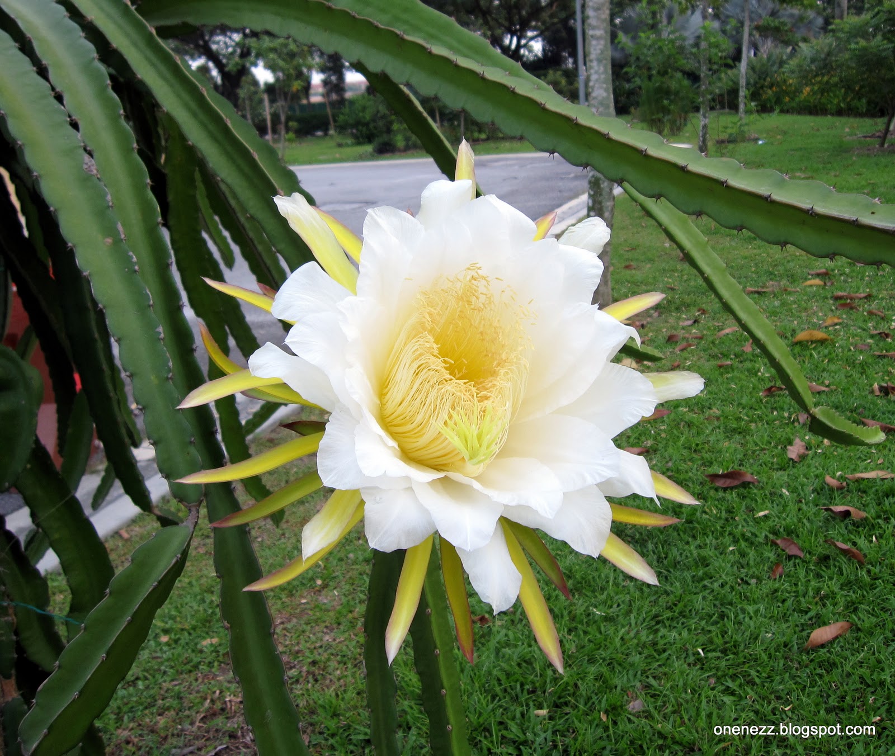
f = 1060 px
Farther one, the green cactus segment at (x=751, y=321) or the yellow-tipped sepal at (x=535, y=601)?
The green cactus segment
